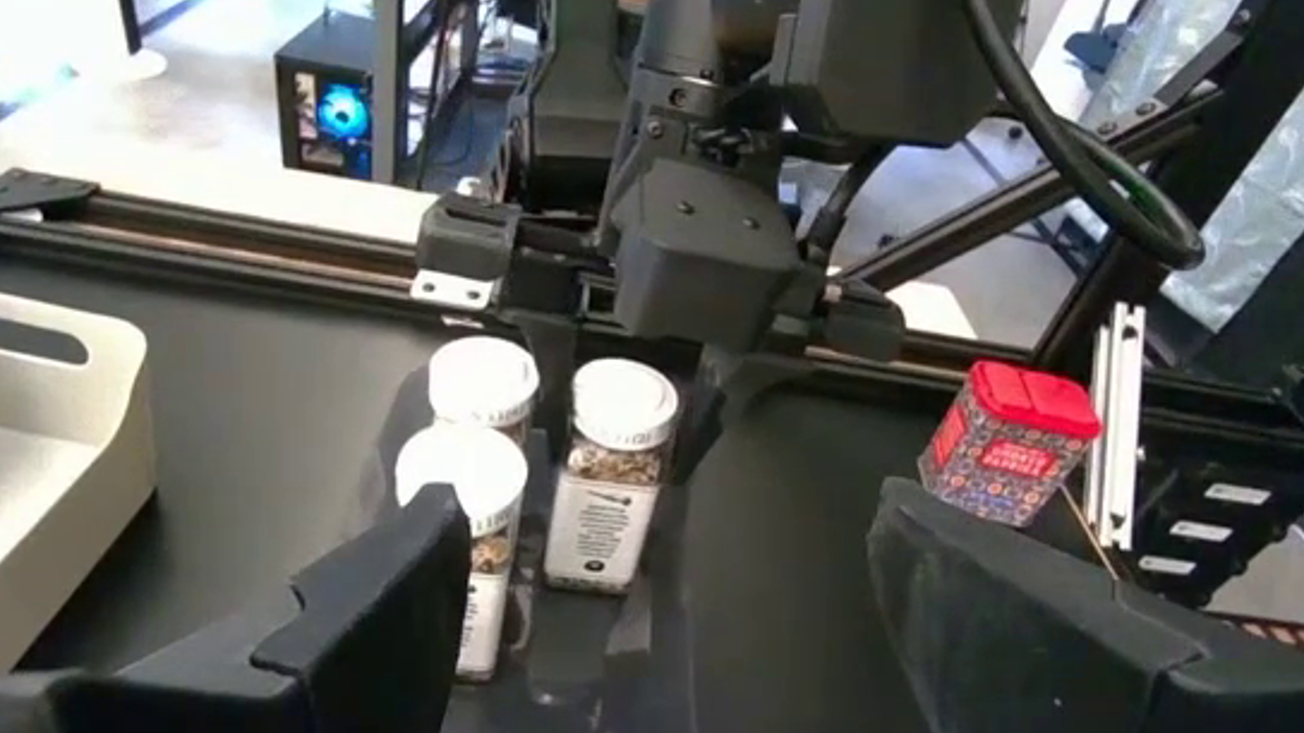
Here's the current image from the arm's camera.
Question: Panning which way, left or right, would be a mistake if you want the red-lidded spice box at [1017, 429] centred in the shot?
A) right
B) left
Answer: B

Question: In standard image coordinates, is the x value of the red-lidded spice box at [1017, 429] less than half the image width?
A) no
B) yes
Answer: A

